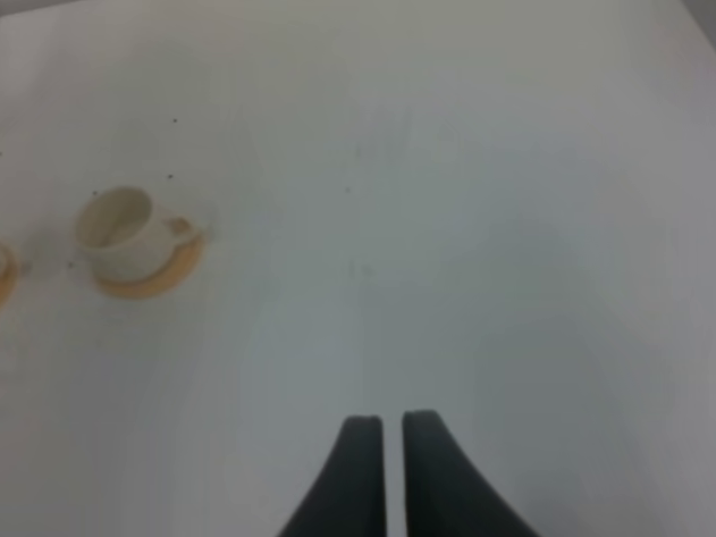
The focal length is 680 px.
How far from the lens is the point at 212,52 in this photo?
48.3cm

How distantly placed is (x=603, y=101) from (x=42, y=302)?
0.33 meters

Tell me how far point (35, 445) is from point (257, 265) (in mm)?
133

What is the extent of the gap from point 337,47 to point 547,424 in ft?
0.96

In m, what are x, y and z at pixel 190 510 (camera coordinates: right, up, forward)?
(-0.070, -0.101, 0.286)

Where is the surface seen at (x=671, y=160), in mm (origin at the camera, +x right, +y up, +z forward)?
(162, 56, 358)

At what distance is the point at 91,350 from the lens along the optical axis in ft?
1.13

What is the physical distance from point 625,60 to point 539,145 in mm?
87

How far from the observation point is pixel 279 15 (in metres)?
0.50

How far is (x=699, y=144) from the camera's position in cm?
36.2

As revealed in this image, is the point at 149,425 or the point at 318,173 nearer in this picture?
the point at 149,425

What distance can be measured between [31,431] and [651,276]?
297 millimetres

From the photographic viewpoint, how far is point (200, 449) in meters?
0.30

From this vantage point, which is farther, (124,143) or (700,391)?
(124,143)

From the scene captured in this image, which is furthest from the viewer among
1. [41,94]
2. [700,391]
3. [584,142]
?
[41,94]

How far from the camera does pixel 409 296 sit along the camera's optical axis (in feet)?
1.09

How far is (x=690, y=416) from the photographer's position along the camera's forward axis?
0.908 feet

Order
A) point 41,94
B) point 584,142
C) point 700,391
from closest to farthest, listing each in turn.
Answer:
point 700,391, point 584,142, point 41,94

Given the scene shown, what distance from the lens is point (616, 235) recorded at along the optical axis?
33.5cm

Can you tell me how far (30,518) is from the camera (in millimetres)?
296

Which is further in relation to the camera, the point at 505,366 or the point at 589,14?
the point at 589,14

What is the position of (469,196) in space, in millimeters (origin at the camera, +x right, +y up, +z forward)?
(59, 38, 364)

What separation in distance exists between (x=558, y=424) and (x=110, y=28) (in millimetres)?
437
